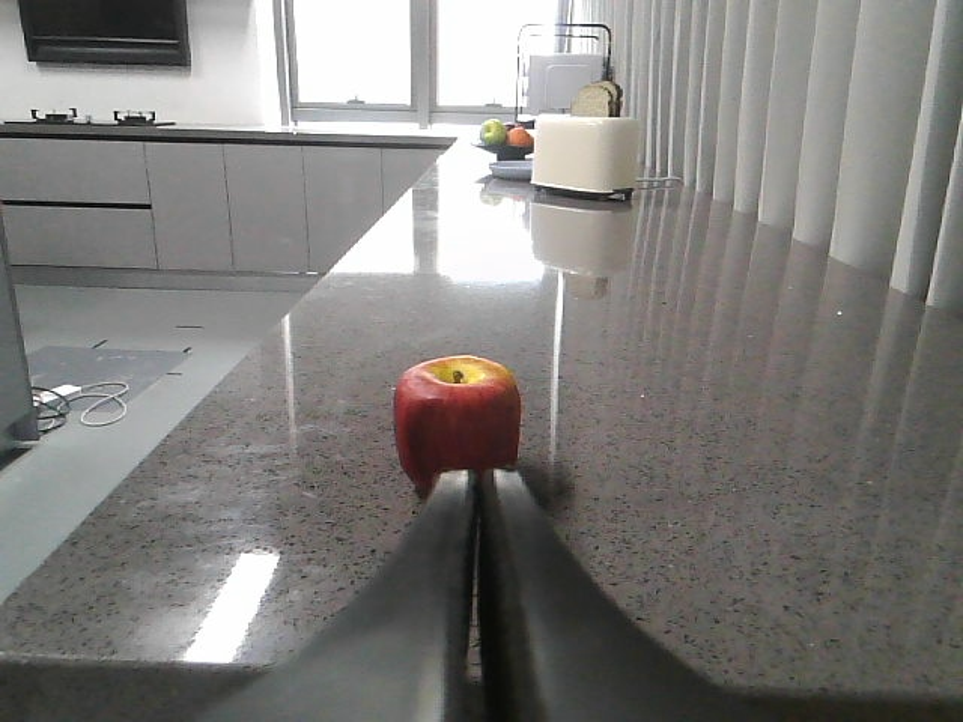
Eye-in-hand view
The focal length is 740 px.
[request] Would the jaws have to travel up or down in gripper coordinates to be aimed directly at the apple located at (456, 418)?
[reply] down
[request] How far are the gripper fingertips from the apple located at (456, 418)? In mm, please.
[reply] 260 millimetres
